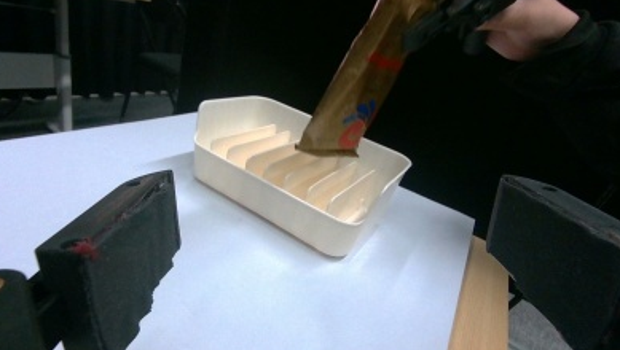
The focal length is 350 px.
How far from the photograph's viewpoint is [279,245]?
0.35 meters

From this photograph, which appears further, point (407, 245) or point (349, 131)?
point (407, 245)

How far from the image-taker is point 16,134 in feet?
5.19

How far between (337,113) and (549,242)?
0.26m

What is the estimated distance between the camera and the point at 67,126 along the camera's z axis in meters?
1.62

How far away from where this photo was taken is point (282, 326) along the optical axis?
0.26 meters

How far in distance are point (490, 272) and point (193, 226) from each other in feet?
1.16

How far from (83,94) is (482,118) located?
7.616ft

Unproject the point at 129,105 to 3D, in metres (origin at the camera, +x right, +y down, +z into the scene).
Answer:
(-1.202, -0.463, 2.271)

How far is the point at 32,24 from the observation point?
1.61 meters

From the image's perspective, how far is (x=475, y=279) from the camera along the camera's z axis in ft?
1.32

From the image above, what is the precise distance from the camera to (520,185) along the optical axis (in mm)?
86

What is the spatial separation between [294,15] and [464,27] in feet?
3.40

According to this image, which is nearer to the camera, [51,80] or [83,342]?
[83,342]

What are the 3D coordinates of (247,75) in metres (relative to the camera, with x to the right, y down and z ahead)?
(-0.256, -0.409, 1.417)

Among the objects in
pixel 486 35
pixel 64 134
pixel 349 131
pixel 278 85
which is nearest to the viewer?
pixel 349 131

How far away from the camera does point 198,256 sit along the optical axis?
0.994 ft

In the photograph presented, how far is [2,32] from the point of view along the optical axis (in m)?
1.53

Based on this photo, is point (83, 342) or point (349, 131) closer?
point (83, 342)

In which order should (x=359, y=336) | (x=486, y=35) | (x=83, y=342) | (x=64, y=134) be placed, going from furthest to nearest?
(x=64, y=134) → (x=486, y=35) → (x=359, y=336) → (x=83, y=342)

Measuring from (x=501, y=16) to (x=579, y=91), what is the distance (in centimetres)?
12.7

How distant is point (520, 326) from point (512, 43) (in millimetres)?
1316

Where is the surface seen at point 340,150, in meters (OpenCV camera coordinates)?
(0.031, -0.025, 0.359)
